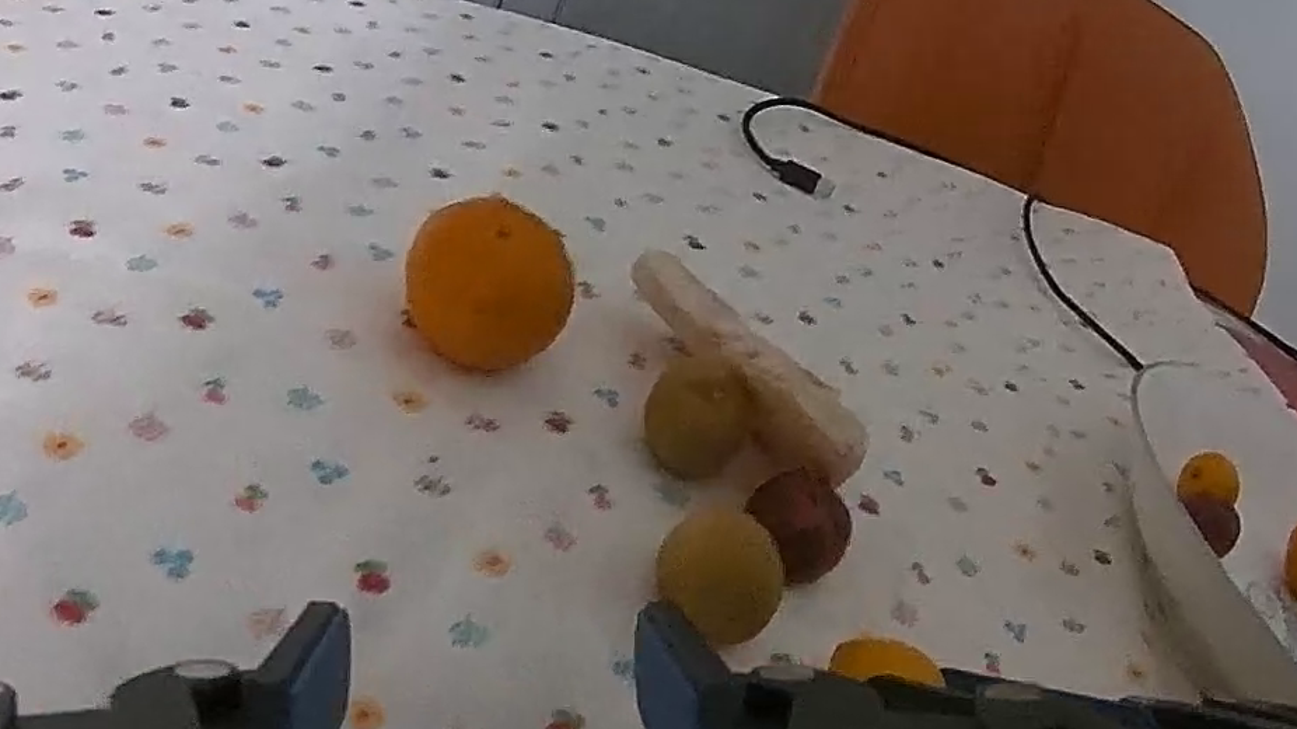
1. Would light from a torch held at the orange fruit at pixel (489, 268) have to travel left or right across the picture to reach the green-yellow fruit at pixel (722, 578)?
right
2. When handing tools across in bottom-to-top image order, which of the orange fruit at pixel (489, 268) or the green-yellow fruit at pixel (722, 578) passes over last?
the orange fruit
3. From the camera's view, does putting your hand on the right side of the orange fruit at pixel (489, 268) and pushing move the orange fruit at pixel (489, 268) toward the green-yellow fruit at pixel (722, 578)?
no
